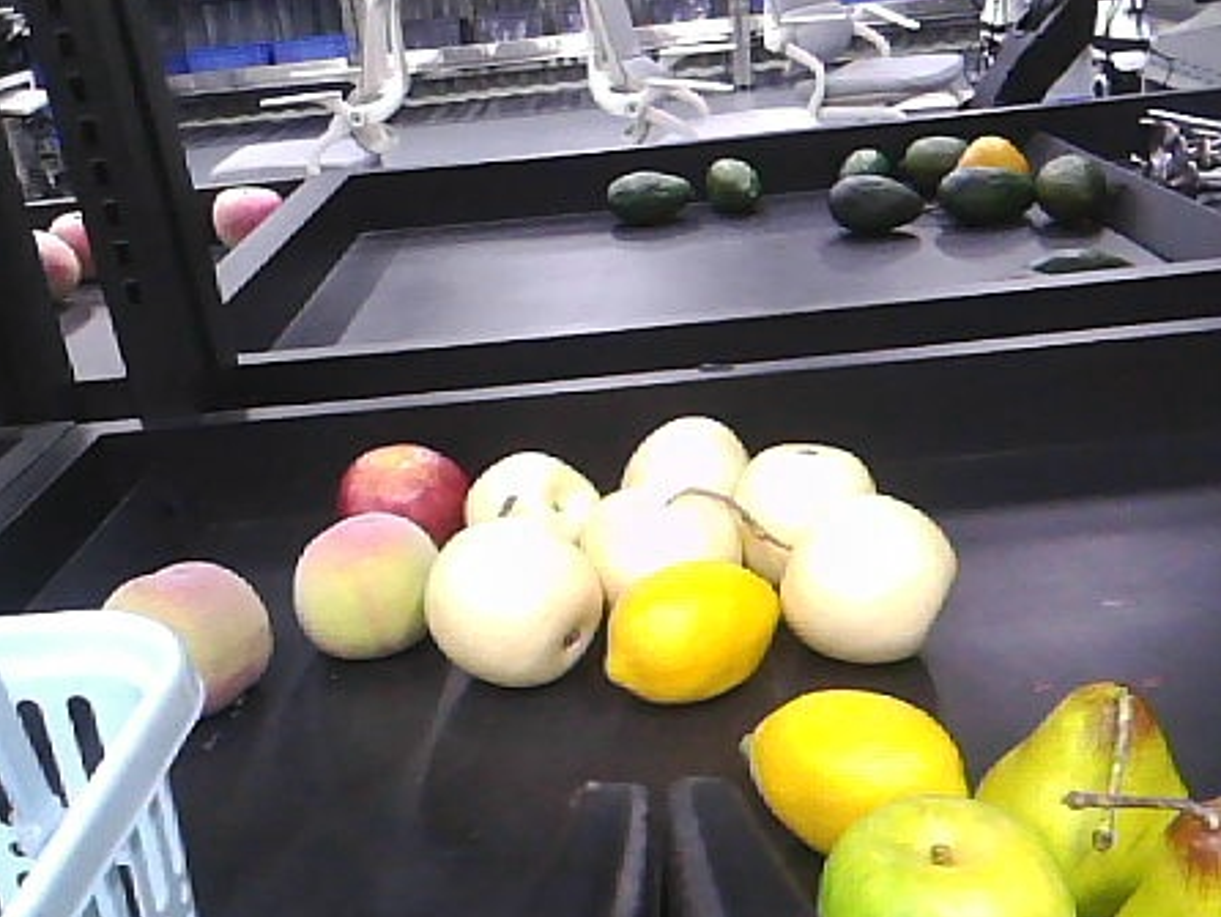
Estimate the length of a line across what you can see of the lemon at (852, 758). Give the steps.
Physical size ≈ 7.3 cm
Opposite edges: (762, 794), (940, 723)
Apparent size = √((940 − 762)² + (794 − 723)²) = 192 px
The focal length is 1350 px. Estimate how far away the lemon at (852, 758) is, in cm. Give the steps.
Distance = focal length × physical size ÷ apparent size = 1350 × 7.3 ÷ 192 = 51.3 cm
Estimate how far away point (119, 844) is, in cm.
35.0
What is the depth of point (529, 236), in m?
1.551
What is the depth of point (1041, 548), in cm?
75.6
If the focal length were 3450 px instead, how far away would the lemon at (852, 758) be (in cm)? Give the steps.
Distance = focal length × physical size ÷ apparent size = 3450 × 7.3 ÷ 192 = 131.2 cm
